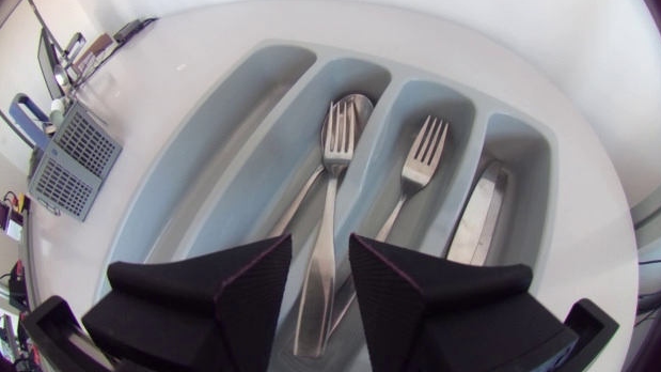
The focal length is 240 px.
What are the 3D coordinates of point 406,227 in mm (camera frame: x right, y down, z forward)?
(53, 29, 163)

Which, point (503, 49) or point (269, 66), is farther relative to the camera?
point (503, 49)

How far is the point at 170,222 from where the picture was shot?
0.641 feet

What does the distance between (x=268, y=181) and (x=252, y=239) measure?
48 mm

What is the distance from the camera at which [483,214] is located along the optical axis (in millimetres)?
158

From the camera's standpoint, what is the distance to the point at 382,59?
170 millimetres

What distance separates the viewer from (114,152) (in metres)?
0.26

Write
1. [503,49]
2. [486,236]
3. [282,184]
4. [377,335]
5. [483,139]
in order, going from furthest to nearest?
[503,49], [282,184], [486,236], [483,139], [377,335]

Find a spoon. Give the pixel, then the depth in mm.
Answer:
[356, 103], 184 mm

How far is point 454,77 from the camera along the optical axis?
0.23 metres

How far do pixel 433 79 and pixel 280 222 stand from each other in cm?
15.7

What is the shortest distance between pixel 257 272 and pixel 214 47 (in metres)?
0.44

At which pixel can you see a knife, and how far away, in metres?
[477,214], 0.159 metres

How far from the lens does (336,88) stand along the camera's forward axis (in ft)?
0.64

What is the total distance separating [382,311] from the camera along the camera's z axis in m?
0.07

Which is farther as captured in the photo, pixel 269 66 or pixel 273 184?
pixel 269 66

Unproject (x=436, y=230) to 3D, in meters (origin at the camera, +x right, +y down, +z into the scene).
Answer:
(0.057, 0.024, 0.121)

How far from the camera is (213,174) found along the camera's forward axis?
214 mm

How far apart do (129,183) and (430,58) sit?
16.29 inches

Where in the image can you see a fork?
(332, 199)
